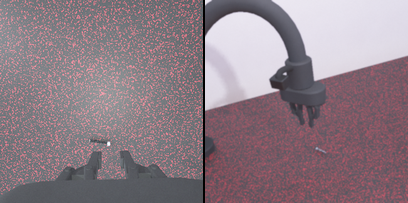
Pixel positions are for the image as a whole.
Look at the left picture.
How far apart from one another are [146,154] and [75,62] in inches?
6.84

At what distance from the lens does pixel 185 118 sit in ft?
0.730

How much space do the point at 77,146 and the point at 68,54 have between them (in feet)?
0.451

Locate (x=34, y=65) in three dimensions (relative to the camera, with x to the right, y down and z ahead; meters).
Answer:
(-0.097, -0.052, 0.228)

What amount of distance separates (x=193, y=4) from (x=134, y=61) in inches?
4.30

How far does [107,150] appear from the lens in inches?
9.35

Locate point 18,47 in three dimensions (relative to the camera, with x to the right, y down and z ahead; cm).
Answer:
(-11.9, -7.7, 22.6)

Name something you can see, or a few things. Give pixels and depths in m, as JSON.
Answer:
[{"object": "bolt", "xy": [100, 142], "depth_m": 0.231}]

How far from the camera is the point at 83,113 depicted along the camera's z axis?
232mm

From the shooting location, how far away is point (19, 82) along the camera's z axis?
9.17 inches

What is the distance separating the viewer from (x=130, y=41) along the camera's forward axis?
0.703ft

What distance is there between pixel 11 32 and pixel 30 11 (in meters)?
0.040

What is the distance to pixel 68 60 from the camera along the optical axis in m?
0.224

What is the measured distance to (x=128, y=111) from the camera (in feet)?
0.746

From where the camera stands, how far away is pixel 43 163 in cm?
24.7
